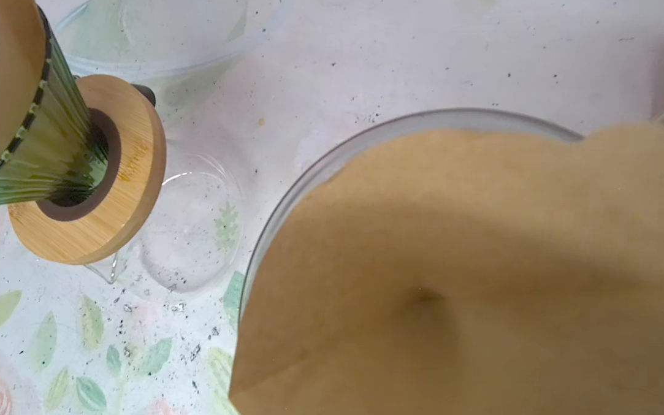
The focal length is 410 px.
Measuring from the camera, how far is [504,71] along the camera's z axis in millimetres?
299

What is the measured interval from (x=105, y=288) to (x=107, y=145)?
169 millimetres

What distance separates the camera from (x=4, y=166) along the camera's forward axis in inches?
5.41

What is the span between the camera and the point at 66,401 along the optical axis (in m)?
0.31

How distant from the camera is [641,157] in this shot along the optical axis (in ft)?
0.29

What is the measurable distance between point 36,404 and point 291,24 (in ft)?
1.21

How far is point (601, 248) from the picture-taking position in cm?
9.8

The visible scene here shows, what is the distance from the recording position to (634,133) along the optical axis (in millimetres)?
88

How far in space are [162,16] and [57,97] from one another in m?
0.27

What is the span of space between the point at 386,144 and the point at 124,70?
0.36m

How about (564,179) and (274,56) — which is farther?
(274,56)

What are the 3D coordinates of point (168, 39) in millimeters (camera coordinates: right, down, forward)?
(-155, -146, 374)

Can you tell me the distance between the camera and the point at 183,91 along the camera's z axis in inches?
14.00

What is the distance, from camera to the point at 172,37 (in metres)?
0.37

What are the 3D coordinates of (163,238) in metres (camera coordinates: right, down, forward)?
(-0.141, 0.024, 0.324)

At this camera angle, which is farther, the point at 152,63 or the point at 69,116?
the point at 152,63

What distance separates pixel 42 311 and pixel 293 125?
0.27m

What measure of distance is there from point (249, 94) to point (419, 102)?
13.5 centimetres

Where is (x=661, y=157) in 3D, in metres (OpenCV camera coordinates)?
(0.060, -0.008, 0.087)

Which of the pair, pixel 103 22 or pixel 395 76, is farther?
pixel 103 22

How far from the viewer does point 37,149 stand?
0.493 ft

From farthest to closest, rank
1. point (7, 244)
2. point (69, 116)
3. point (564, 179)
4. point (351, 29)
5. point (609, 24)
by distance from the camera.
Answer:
point (7, 244) → point (351, 29) → point (609, 24) → point (69, 116) → point (564, 179)

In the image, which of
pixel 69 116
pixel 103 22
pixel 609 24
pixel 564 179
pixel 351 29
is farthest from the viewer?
pixel 103 22
